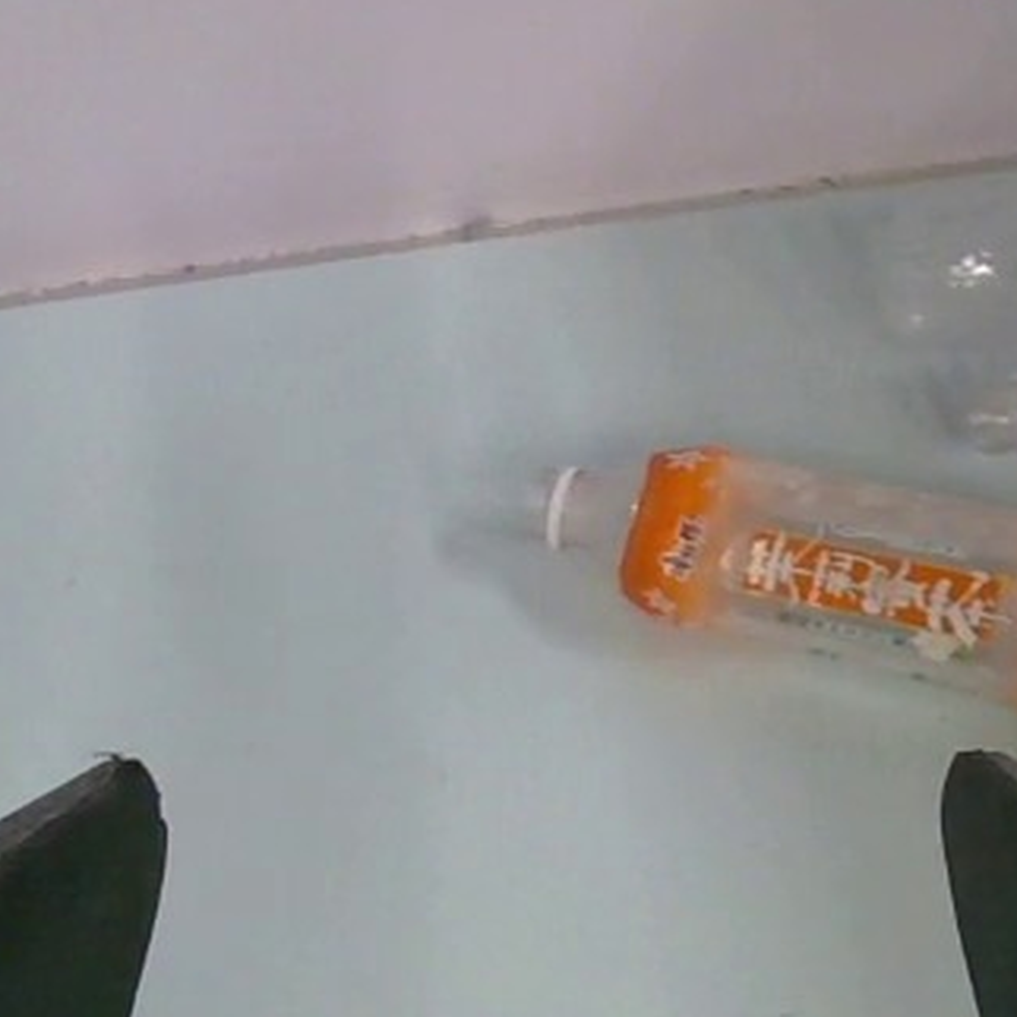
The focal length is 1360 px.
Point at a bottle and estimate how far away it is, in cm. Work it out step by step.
Pixel: (983, 598)
Opposite edges: (829, 655), (865, 485)
Size in the image = √((865 - 829)² + (655 - 485)²) = 174 px
True size ≈ 5.8 cm
Depth = focal length · true size / size in the image = 1360 · 5.8 / 174 = 45.3 cm
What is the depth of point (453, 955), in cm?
42.7
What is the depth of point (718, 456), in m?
0.47
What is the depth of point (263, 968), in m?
0.43
